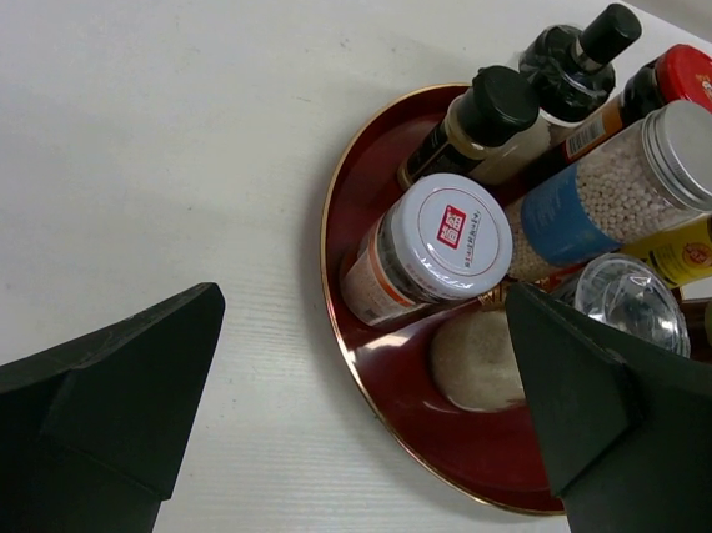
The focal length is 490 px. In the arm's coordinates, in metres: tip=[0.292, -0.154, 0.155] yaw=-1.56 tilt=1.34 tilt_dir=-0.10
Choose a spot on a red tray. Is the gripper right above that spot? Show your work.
Red tray: pixel (485, 454)
Spot straight below the gripper: (262, 369)
Offset right in the image ≈ 0.141 m
Offset up in the image ≈ -0.044 m
Image right, in the arm's axes = (cos(yaw), sin(yaw)) = (cos(-1.56), sin(-1.56)) = (0.011, -1.000)
Image up, in the arm's axes = (-sin(yaw), cos(yaw)) = (1.000, 0.011)
Move = offset right * image right + offset up * image up = 0.141 * (0.011, -1.000) + (-0.044) * (1.000, 0.011) = (-0.042, -0.141) m
New position = tip + move = (0.292, -0.154) + (-0.042, -0.141) = (0.250, -0.295) m
Distance to move = sqrt((-0.042)^2 + (-0.141)^2) = 0.147 m
Lined up (within 0.02 m)? 0.147 >= 0.02, so no
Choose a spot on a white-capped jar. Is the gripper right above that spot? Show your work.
White-capped jar: pixel (441, 245)
Spot straight below the gripper: (262, 369)
Offset right in the image ≈ 0.055 m
Offset up in the image ≈ 0.043 m
Image right, in the arm's axes = (cos(yaw), sin(yaw)) = (cos(-1.56), sin(-1.56)) = (0.011, -1.000)
Image up, in the arm's axes = (-sin(yaw), cos(yaw)) = (1.000, 0.011)
Move = offset right * image right + offset up * image up = 0.055 * (0.011, -1.000) + 0.043 * (1.000, 0.011) = (0.044, -0.055) m
New position = tip + move = (0.292, -0.154) + (0.044, -0.055) = (0.336, -0.209) m
Distance to move = sqrt(0.044^2 + (-0.055)^2) = 0.070 m
Lined up (within 0.02 m)? 0.070 >= 0.02, so no
